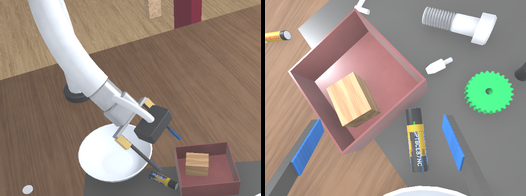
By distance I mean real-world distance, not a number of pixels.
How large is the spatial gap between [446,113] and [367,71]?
112 mm

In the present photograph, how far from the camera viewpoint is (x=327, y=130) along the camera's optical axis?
0.169 m

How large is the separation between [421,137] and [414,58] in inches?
3.87

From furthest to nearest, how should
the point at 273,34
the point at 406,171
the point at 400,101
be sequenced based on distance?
the point at 273,34, the point at 406,171, the point at 400,101

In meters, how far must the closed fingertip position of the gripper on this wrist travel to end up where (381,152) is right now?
0.104

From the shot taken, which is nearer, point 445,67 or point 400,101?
point 400,101

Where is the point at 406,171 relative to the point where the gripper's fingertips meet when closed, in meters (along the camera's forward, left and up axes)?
(0.079, -0.021, -0.066)

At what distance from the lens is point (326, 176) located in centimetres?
20.8

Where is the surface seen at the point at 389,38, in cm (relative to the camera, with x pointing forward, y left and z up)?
(22.4, 0.7, 8.0)

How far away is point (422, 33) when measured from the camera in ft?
0.703

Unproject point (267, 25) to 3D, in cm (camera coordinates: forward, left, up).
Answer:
(28.5, 22.1, 12.4)

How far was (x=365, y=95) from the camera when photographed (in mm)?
180

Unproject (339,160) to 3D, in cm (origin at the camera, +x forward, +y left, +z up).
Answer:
(20.8, 7.0, -7.8)

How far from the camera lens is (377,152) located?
199mm

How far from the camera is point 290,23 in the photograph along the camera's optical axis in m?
0.273

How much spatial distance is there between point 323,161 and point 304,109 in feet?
0.255

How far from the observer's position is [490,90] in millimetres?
173

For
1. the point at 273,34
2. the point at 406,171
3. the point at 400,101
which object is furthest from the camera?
the point at 273,34

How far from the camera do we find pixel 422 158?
169mm

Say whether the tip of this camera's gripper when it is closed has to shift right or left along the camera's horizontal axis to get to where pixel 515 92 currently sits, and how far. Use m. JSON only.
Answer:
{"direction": "right", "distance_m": 0.135}

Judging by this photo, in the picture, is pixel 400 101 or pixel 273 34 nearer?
pixel 400 101

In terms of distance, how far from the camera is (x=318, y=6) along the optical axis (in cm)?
26.7

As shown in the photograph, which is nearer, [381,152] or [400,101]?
[400,101]

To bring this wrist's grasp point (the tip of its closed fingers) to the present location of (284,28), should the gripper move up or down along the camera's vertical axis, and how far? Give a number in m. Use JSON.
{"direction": "up", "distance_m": 0.130}

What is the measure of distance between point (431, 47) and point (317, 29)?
177 millimetres

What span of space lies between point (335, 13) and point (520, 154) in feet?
0.978
